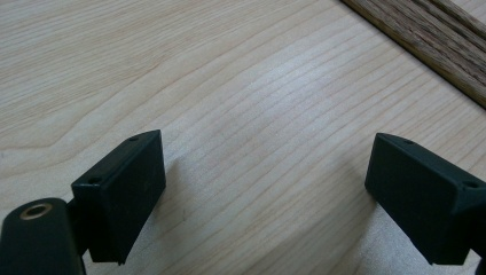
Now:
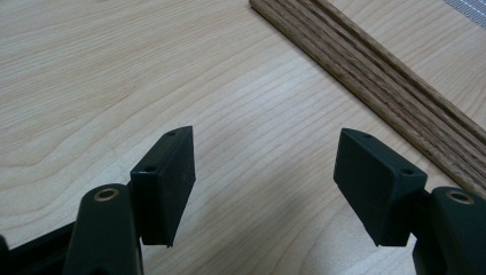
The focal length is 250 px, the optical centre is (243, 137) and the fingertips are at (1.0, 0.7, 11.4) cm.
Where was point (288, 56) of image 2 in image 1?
[344, 23]
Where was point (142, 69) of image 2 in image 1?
[172, 36]
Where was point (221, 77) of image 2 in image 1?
[267, 45]
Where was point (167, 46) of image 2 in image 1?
[201, 10]
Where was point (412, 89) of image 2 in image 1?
out of view
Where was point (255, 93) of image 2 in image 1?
[308, 65]
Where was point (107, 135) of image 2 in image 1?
[133, 113]
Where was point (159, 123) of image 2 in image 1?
[195, 99]
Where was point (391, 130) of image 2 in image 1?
[480, 109]
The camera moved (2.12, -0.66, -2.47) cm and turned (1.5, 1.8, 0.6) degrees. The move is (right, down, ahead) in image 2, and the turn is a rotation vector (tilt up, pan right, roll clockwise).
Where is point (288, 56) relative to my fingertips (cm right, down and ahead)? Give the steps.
In image 1: (344, 23)
Lens distortion: small
Without the rotation = (344, 23) rotated by (-1.5, -1.8, -0.6) degrees = (333, 31)
Disparity in x = 333 − 288 = 45 px
Pixels from centre = 333 − 243 = 90 px
Depth = (focal length × move right − pixels from centre × move ahead) ÷ disparity = (250 × 2.12 − 90 × (-2.47)) ÷ 45 = (530 − (-222.3)) ÷ 45 = 752.3 ÷ 45 = 16.7 cm
Right of the camera = (x − centre x) × depth ÷ focal length = (288 − 243) × 16.7 ÷ 250 = 3.0 cm
Down from the camera = (y − centre y) × depth ÷ focal length = (56 − 137) × 16.7 ÷ 250 = -5.4 cm
From the fingertips = (right, down, depth) − fingertips = (3.0, -5.4, 16.7) − (1.0, 0.7, 11.4) = (2.0, -6.1, 5.3) cm
Would closing now pinch that exact spot? no
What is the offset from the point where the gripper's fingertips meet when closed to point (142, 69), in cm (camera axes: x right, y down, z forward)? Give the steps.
In image 1: (172, 36)
Lens distortion: small
Without the rotation = (172, 36) rotated by (-1.5, -1.8, -0.6) degrees = (163, 43)
Disparity in y = 43 − 69 = -26 px
Pixels from centre = 43 − 137 = -94 px
Depth = (focal length × move down − pixels from centre × move ahead) ÷ disparity = (250 × (-0.66) − (-94) × (-2.47)) ÷ (-26) = (-165 − 232.18) ÷ (-26) = -397.18 ÷ (-26) = 15.3 cm
Right of the camera = (x − centre x) × depth ÷ focal length = (142 − 243) × 15.3 ÷ 250 = -6.2 cm
Down from the camera = (y − centre y) × depth ÷ focal length = (69 − 137) × 15.3 ÷ 250 = -4.2 cm
From the fingertips = (right, down, depth) − fingertips = (-6.2, -4.2, 15.3) − (1.0, 0.7, 11.4) = (-7.2, -4.9, 3.9) cm
Would closing now pinch that exact spot? no
